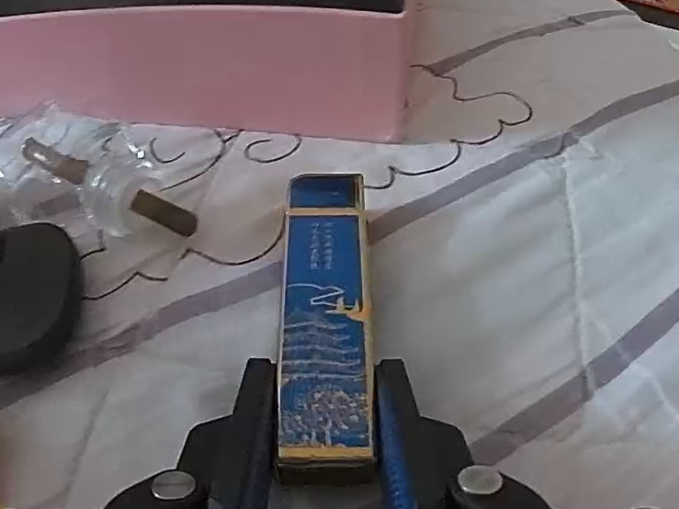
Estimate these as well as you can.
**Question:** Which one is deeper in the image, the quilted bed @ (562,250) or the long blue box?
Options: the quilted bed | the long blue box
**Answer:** the quilted bed

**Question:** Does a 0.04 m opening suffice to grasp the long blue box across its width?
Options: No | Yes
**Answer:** Yes

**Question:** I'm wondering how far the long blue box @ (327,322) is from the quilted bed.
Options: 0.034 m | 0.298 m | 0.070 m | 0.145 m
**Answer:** 0.070 m

